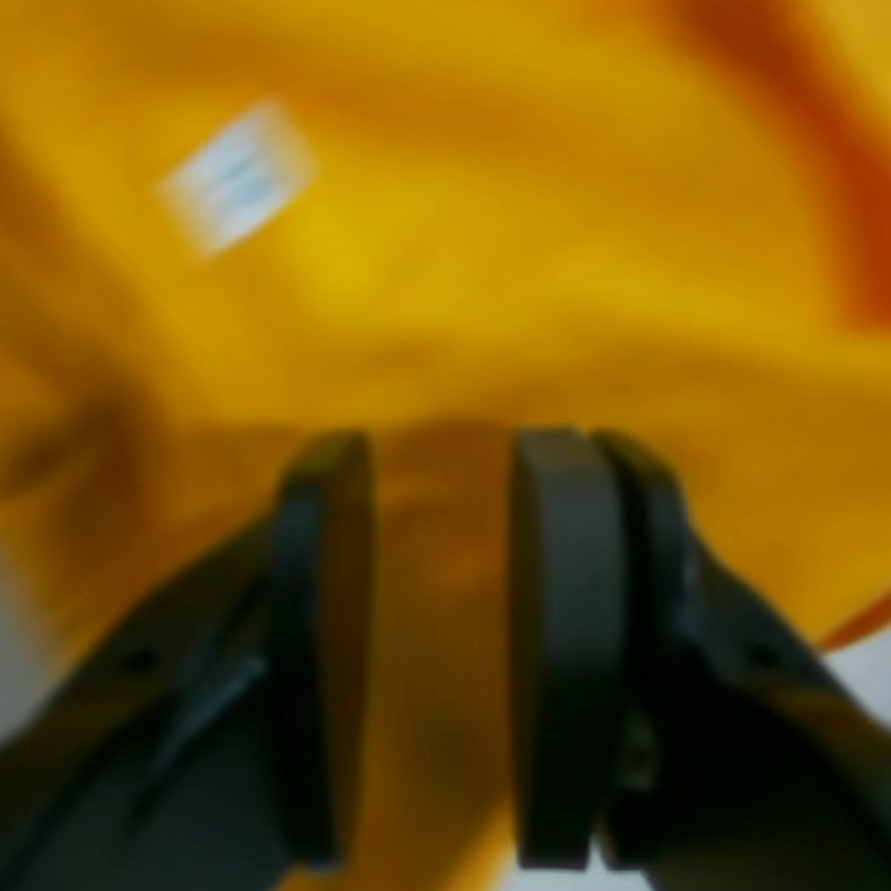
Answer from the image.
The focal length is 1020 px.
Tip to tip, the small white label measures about 20 millimeters.
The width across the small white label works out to 14 millimeters.
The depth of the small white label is 136 millimeters.
